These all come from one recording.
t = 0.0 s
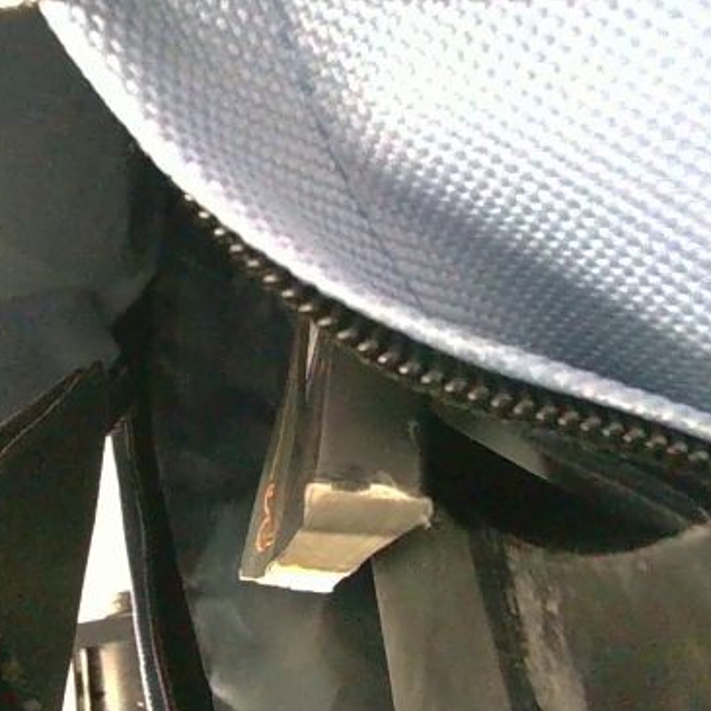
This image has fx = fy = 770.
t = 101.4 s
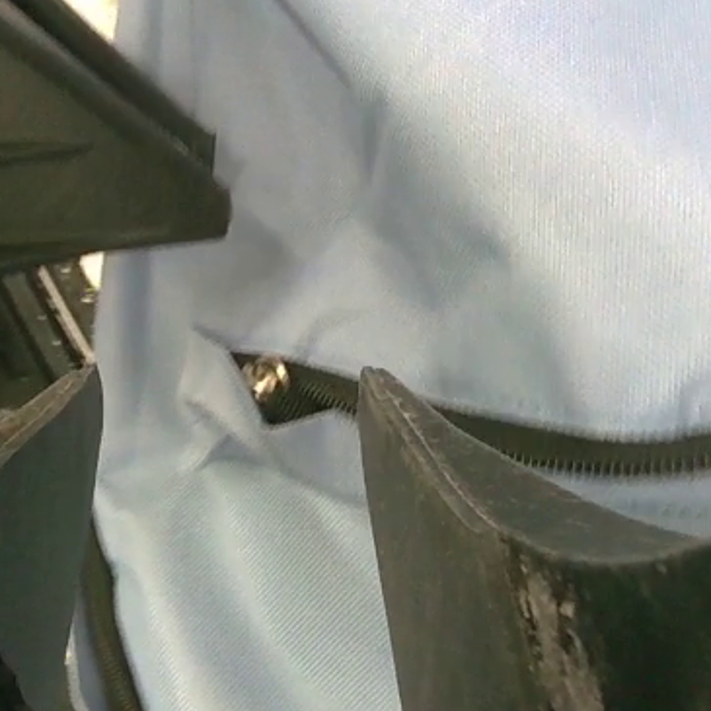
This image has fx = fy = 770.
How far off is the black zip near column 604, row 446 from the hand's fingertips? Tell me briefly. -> The gap is 0.069 meters.
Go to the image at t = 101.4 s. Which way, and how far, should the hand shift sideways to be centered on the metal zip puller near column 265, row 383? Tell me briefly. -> 0.008 meters right or so.
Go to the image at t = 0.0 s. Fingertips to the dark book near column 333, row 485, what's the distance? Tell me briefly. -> It's 0.061 meters.
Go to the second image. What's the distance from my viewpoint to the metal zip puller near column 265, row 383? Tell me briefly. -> Looks like 0.183 meters.
